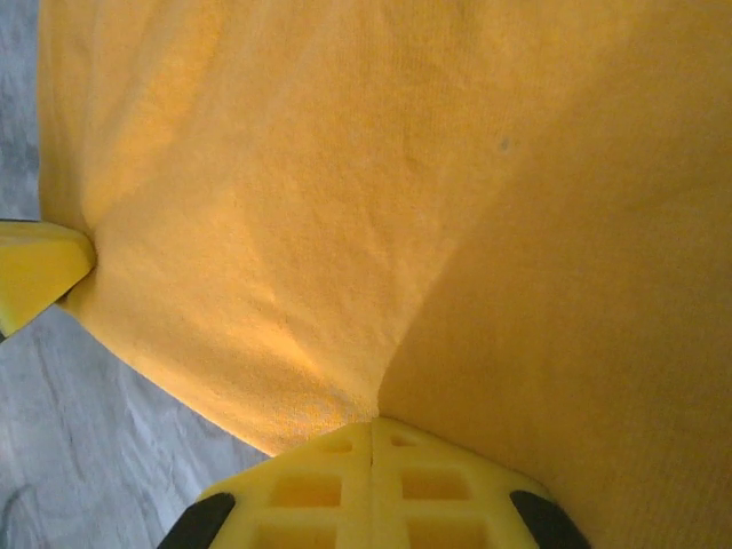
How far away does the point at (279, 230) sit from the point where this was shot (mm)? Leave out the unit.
112
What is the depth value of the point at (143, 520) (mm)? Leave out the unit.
183
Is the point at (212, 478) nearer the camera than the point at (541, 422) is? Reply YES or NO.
NO.
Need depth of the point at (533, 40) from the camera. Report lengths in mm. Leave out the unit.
76
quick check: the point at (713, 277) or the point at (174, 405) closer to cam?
point at (713, 277)
